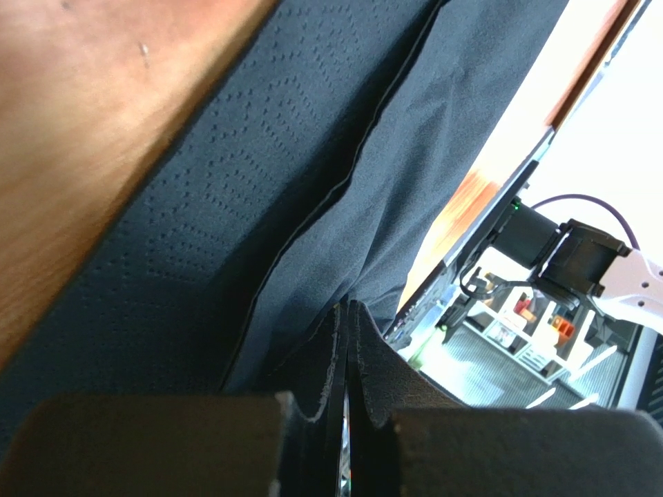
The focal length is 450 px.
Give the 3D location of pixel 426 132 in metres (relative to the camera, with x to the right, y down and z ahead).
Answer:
(0.023, -0.028, 0.106)

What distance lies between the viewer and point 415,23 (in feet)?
0.249

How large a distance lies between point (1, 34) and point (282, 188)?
45 mm

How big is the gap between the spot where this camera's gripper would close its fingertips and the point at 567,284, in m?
0.390

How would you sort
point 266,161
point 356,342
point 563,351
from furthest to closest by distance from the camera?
point 563,351
point 356,342
point 266,161

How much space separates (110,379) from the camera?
0.068 m

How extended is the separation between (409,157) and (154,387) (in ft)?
0.246

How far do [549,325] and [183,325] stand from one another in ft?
16.102

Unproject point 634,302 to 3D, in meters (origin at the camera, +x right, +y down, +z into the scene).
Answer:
(0.284, 0.051, 0.405)

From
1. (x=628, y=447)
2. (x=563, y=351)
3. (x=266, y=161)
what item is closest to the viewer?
(x=628, y=447)

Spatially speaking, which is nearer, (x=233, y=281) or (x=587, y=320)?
(x=233, y=281)

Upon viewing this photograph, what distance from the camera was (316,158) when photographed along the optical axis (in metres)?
0.078

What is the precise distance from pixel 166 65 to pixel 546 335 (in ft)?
16.041

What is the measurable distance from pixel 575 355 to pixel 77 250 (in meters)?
4.965

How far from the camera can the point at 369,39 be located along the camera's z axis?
2.70 inches

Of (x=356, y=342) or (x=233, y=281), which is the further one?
(x=356, y=342)

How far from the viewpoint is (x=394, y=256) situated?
149 mm

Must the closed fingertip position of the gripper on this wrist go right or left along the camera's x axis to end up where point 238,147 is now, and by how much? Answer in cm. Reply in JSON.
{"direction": "left", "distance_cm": 1.7}

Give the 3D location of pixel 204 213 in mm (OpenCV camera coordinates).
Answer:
(-17, -5, 62)

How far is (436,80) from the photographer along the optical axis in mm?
94

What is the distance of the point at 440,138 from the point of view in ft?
0.361

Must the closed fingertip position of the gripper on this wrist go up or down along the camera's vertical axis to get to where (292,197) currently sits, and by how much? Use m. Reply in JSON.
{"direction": "up", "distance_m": 0.029}

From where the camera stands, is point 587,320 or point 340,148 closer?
point 340,148

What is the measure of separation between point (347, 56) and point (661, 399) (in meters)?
4.844

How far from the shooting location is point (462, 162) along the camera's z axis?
5.34 inches

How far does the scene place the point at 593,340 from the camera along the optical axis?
170.85 inches

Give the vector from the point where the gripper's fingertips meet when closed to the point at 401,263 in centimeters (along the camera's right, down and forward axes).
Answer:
(2.0, -1.5, 1.2)
